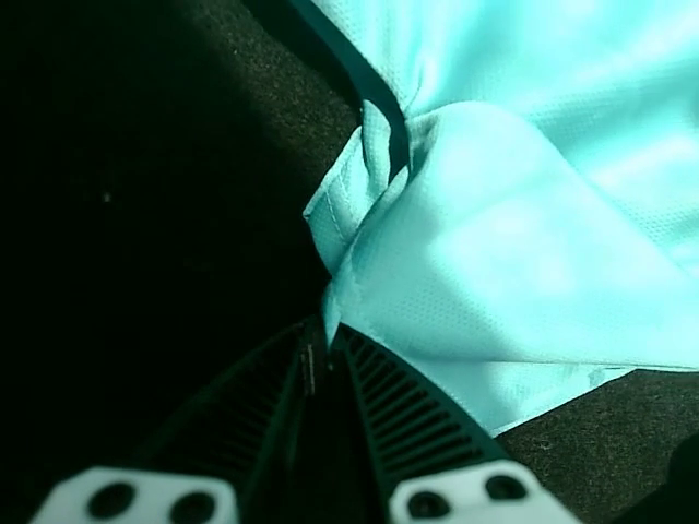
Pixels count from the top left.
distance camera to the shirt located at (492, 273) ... 15 cm
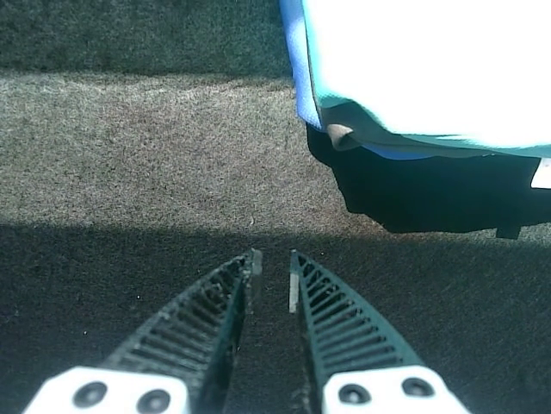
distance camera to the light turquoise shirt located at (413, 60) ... 15 cm
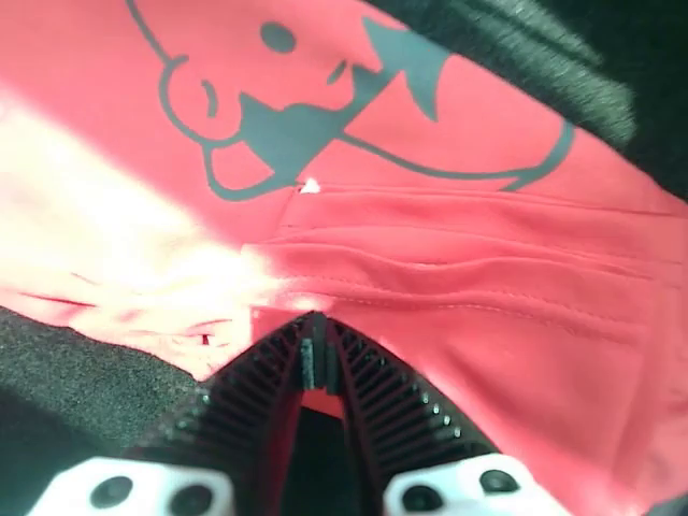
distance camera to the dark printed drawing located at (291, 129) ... 15 cm
